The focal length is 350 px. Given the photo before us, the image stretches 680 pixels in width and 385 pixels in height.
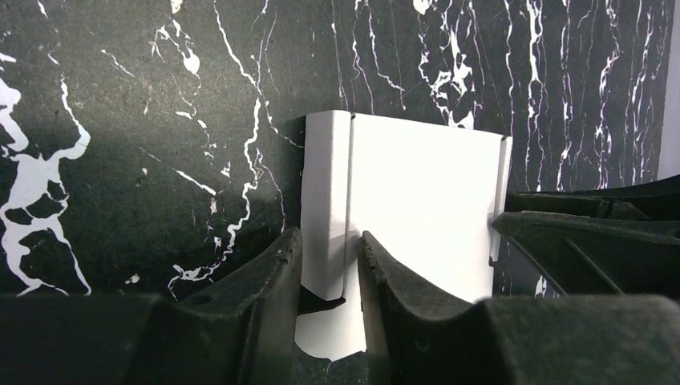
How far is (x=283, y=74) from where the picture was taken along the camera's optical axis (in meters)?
0.15

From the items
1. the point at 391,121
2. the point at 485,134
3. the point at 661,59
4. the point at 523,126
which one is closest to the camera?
the point at 391,121

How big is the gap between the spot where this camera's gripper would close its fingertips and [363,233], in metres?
0.02

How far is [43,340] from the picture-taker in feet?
0.10

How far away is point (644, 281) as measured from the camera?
17.6 centimetres

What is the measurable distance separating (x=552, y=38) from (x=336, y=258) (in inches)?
10.96

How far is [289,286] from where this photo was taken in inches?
4.77

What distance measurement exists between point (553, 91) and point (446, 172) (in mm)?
195

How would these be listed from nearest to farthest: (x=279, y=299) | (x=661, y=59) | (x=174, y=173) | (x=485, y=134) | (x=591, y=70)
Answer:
(x=279, y=299) → (x=174, y=173) → (x=485, y=134) → (x=591, y=70) → (x=661, y=59)

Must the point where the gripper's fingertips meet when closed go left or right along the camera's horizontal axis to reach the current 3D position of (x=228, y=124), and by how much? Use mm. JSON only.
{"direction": "left", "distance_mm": 40}

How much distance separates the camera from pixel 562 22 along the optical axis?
292mm

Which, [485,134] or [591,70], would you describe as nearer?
[485,134]

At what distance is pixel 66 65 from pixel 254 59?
6.3 centimetres

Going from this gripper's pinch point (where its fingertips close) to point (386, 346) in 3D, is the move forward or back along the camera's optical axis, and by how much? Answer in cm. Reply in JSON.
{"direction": "back", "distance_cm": 6.3}

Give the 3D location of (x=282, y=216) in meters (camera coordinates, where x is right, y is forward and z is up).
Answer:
(-0.023, 0.157, -0.009)

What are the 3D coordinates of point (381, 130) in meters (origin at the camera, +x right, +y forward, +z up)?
(0.020, 0.148, 0.028)

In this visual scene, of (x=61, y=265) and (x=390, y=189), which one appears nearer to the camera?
(x=61, y=265)

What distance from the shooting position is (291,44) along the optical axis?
150 mm

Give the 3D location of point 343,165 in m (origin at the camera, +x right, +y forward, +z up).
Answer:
(0.004, 0.141, 0.012)

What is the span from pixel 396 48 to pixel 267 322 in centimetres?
15.7

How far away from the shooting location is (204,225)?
13.7 centimetres

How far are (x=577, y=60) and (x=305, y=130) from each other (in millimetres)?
303

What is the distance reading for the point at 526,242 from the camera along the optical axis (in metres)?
0.20

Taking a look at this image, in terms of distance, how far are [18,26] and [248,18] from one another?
0.07 m

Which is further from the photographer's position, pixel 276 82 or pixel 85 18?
pixel 276 82

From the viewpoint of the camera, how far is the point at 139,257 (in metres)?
0.12

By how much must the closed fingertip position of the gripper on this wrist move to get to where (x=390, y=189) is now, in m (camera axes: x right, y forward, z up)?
(0.028, 0.007, 0.020)
